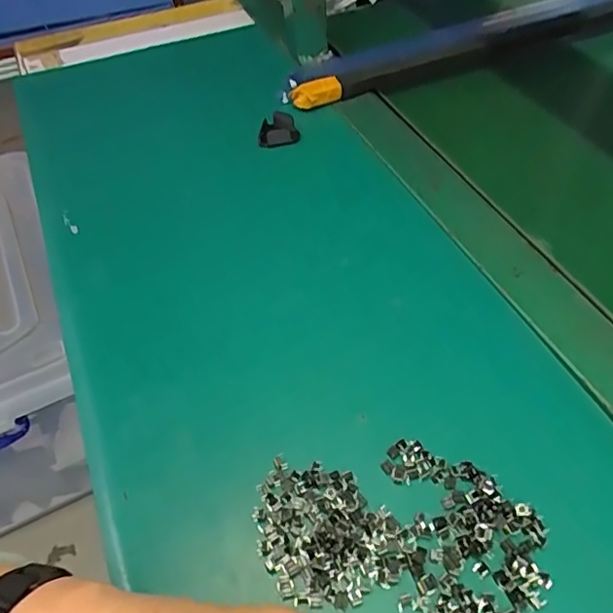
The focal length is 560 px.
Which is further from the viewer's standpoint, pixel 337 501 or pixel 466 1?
pixel 466 1

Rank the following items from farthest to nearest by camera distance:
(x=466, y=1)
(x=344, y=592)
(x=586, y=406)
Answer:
(x=466, y=1)
(x=586, y=406)
(x=344, y=592)

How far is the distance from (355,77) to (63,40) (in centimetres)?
39.0

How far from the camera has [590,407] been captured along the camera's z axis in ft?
1.151

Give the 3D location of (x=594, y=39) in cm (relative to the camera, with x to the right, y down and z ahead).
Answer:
(34.8, -32.2, 67.2)

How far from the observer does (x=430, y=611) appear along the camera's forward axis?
27.9cm

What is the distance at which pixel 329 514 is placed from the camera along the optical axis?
1.008 feet

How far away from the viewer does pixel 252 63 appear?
0.817 m

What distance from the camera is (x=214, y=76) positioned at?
0.816 meters

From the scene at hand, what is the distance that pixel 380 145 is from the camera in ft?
1.888

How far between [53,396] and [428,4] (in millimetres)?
817

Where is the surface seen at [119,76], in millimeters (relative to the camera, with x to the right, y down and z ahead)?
(-246, -302, 732)

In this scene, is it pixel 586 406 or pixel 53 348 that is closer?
pixel 586 406

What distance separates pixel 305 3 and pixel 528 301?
0.403m

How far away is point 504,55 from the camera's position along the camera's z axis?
0.643m

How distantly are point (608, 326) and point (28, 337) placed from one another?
0.794 meters

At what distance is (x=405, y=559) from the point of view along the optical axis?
0.294 m

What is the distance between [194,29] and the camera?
70.7 cm

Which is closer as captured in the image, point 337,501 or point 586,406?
point 337,501

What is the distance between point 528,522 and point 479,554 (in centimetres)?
3.4

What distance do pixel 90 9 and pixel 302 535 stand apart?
2.347ft

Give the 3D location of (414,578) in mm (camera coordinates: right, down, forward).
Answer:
(56, 141, 289)

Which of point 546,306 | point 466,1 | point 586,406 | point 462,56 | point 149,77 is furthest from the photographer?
point 466,1
